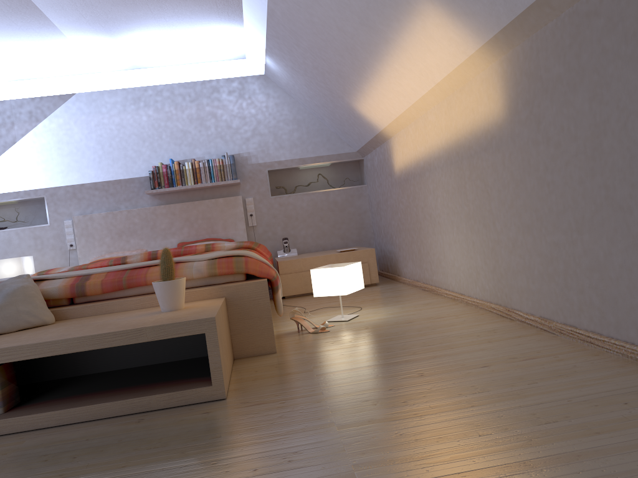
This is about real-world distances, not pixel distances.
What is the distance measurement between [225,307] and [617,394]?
1624 mm

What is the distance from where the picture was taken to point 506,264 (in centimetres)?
275

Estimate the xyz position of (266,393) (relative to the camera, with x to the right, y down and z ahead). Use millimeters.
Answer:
(-191, 566, 2029)

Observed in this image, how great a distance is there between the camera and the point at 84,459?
160 cm

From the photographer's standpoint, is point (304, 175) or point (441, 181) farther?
point (304, 175)

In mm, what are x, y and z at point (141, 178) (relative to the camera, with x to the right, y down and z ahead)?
(-1778, -603, 5543)

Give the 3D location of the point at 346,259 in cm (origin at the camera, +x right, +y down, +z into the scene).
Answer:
(24, 18, 483)

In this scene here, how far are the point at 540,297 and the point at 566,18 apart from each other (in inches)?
45.5

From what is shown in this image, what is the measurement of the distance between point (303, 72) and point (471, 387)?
11.6 ft

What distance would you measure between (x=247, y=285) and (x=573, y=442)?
1673mm

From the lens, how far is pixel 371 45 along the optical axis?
3.34 m

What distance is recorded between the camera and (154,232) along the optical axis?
546 cm

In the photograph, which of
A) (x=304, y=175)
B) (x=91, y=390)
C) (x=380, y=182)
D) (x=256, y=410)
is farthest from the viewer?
(x=304, y=175)

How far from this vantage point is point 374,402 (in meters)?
1.77

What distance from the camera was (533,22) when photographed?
217 cm

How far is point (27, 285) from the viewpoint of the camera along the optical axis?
98.7 inches

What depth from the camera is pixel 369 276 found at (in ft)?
15.9

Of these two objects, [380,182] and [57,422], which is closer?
[57,422]

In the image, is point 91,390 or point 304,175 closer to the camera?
point 91,390

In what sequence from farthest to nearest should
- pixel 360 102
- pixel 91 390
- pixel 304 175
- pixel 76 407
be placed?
1. pixel 304 175
2. pixel 360 102
3. pixel 91 390
4. pixel 76 407

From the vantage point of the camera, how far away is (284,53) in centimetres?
465

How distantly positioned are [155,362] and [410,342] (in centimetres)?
117

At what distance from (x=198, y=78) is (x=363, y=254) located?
2510 millimetres
